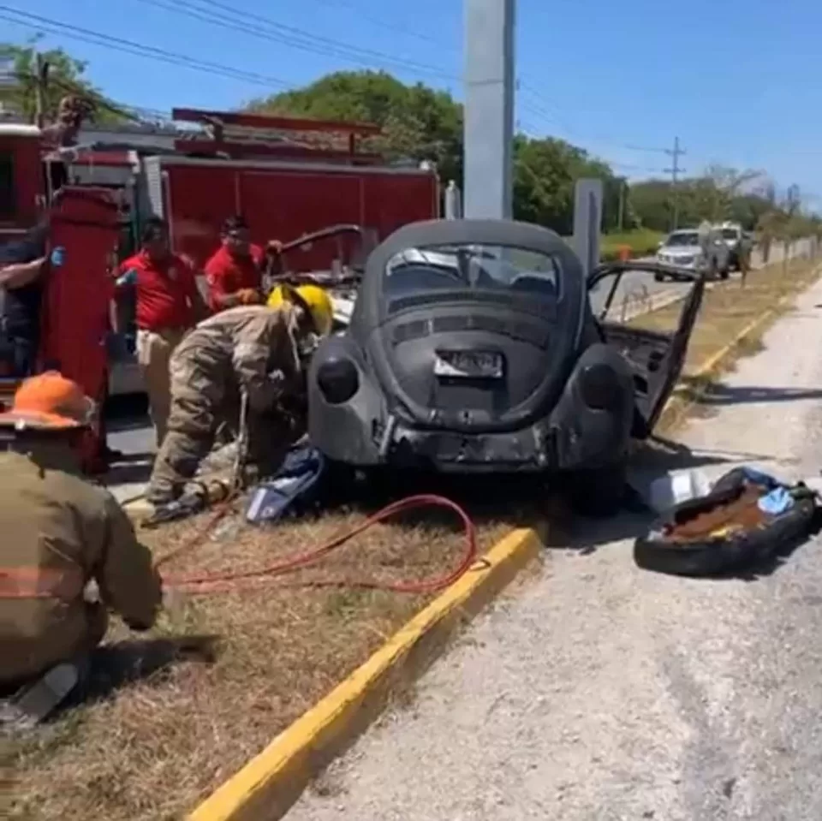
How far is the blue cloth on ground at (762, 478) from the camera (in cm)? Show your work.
Opposite edges: (742, 469), (785, 486)
Actual size: about 25.7 cm
Apparent size = sqrt((785 - 742)^2 + (486 - 469)^2) = 46 px
Focal length: about 1470 px
Depth = focal length * actual size / apparent size = 1470 * 25.7 / 46 = 821.3 cm
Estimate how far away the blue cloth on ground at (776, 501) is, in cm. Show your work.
Opposite edges: (759, 509), (791, 494)
Actual size: about 18.7 cm
Apparent size = sqrt((791 - 759)^2 + (509 - 494)^2) = 35 px
Depth = focal length * actual size / apparent size = 1470 * 18.7 / 35 = 785.4 cm
